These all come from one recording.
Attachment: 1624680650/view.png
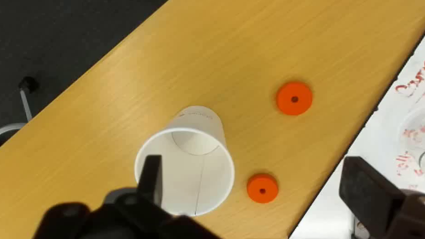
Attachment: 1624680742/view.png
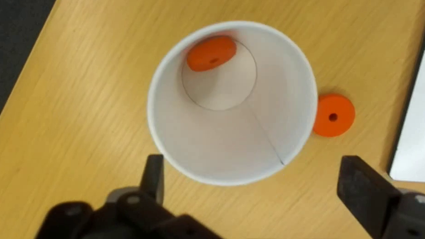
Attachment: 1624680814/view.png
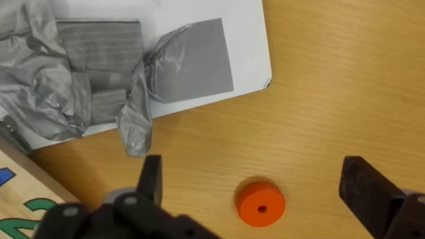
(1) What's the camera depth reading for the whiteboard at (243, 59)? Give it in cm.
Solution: Looks like 21.2 centimeters.
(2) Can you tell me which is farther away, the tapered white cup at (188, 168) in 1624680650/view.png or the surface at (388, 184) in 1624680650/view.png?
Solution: Looks like the tapered white cup at (188, 168) in 1624680650/view.png.
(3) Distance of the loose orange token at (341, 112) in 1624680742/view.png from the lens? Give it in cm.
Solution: Approximately 27.9 centimeters.
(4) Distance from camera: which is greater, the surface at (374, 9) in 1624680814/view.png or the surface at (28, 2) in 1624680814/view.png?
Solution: I think the surface at (374, 9) in 1624680814/view.png.
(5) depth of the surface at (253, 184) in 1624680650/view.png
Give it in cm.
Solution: 39.9 centimeters, roughly.
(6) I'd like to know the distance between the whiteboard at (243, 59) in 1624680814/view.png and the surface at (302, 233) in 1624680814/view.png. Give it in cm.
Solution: Around 16.4 centimeters, point to point.
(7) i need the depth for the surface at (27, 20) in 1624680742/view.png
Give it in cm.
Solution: Roughly 120.2 centimeters from the viewpoint.
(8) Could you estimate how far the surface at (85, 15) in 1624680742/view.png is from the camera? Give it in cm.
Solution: Looks like 25.9 centimeters.
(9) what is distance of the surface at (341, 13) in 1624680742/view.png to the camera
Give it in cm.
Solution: Roughly 26.6 centimeters from the viewpoint.
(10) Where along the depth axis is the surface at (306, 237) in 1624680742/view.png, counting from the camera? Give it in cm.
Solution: Close to 33.1 centimeters.
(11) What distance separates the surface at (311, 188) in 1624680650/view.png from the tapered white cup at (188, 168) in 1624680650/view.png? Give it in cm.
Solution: Close to 14.8 centimeters.
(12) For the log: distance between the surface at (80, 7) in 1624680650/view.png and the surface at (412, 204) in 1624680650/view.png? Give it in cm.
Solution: Approximately 145.9 centimeters.
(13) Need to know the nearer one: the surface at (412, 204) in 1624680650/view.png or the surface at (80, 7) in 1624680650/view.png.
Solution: The surface at (412, 204) in 1624680650/view.png is nearer.
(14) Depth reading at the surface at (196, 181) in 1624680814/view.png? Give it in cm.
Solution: The camera is 25.1 centimeters from the surface at (196, 181) in 1624680814/view.png.
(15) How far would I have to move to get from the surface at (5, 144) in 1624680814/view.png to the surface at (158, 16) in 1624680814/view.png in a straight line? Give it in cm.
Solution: Just about 11.9 centimeters.
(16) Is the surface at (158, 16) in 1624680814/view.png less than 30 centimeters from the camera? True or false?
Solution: true
